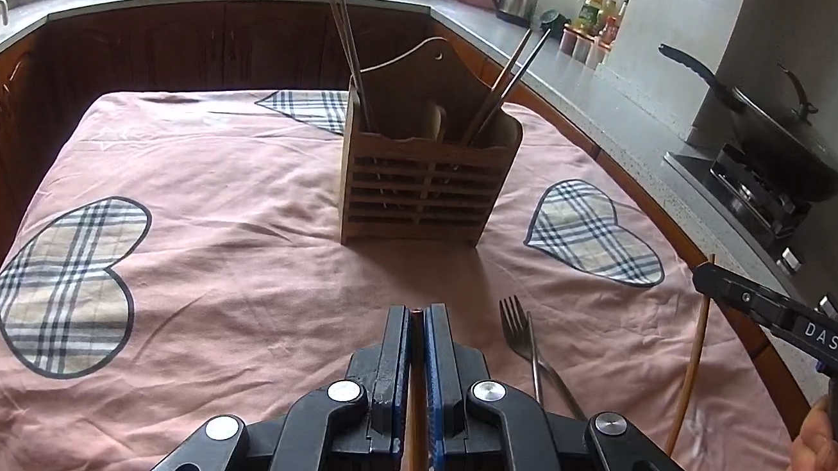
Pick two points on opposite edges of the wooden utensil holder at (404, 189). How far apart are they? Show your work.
True size ≈ 18.8 cm
Edge pixels: (430, 239), (432, 39)
Size in pixels = √((432 - 430)² + (239 - 39)²) = 200 px
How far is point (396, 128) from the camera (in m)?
0.353
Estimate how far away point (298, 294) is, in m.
0.306
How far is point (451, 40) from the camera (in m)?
1.159
